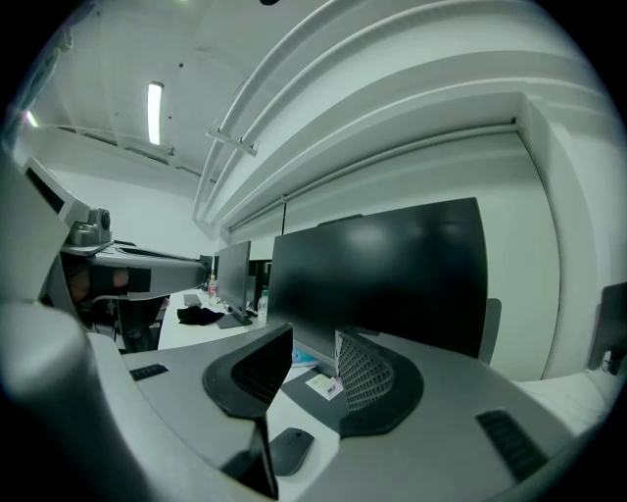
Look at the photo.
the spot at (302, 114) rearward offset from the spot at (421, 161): 25 cm
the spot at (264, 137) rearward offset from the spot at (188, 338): 79 cm
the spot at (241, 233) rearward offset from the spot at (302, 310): 180 cm
